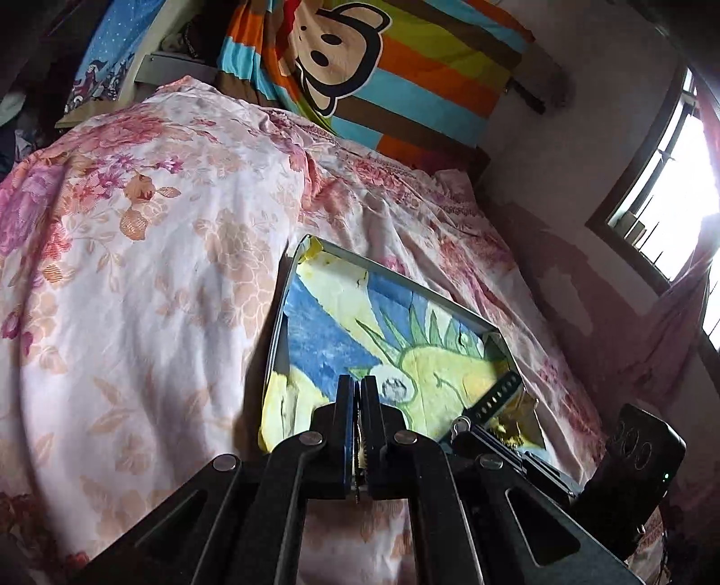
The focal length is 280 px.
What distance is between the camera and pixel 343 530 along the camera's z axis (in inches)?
6.17

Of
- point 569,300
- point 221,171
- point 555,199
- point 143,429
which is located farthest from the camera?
point 555,199

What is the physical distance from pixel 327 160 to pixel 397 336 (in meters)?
0.724

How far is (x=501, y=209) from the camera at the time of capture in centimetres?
140.8

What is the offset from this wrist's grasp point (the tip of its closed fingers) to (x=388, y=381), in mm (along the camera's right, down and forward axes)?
(33, 33, 139)

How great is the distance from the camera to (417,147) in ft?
4.296

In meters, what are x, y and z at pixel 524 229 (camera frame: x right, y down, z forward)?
(0.896, -0.447, 1.224)

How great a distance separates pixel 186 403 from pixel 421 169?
5.163 ft

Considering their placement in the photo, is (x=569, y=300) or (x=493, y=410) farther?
(x=569, y=300)

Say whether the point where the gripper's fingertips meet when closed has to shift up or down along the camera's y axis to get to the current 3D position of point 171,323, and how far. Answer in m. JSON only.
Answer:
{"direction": "up", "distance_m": 0.029}

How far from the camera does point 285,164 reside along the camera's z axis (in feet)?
1.232

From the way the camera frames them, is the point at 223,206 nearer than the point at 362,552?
No

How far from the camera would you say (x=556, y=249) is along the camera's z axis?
103.1cm

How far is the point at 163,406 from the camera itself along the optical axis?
0.121 metres

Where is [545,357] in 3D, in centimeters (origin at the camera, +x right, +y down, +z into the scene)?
(54.0, 12.2, 64.8)

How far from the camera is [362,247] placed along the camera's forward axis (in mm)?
489

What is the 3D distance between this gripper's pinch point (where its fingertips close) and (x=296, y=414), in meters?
0.063

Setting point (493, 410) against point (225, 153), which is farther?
point (225, 153)

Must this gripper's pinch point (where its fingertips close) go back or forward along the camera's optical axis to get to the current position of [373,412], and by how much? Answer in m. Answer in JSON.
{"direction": "back", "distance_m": 0.029}

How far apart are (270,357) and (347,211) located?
1.482ft

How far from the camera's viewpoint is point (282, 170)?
0.358 m

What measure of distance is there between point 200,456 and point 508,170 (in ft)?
6.383

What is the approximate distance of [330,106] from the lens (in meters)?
1.077

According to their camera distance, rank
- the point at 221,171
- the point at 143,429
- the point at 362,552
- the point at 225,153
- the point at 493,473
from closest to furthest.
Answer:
the point at 493,473, the point at 143,429, the point at 362,552, the point at 221,171, the point at 225,153

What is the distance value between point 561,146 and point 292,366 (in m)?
1.807

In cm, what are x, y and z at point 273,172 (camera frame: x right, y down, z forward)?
(-11.0, -19.1, 32.7)

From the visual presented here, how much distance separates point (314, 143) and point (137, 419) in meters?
0.988
